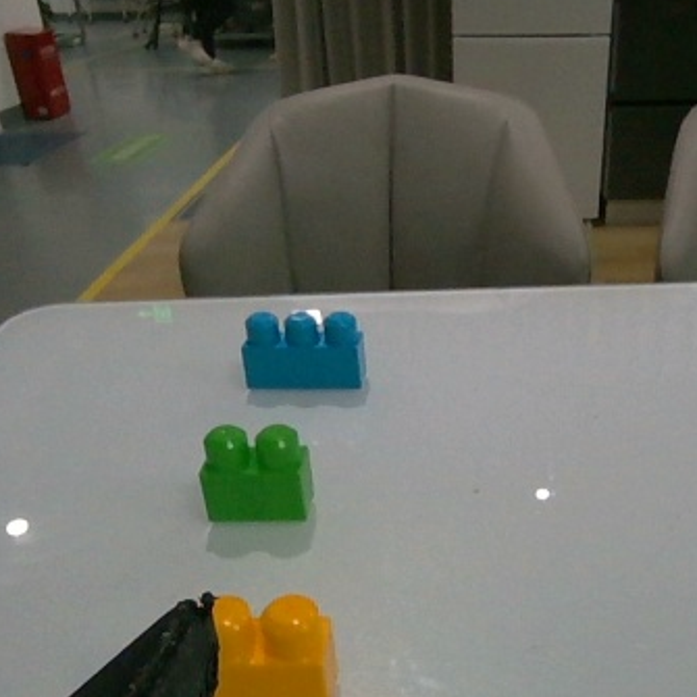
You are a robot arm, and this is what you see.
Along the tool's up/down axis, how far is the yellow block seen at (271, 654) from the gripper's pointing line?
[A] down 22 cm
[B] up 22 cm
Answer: [A] down 22 cm
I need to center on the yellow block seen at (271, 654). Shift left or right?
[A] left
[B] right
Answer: [A] left
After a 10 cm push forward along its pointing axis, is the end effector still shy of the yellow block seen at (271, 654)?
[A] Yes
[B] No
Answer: [A] Yes
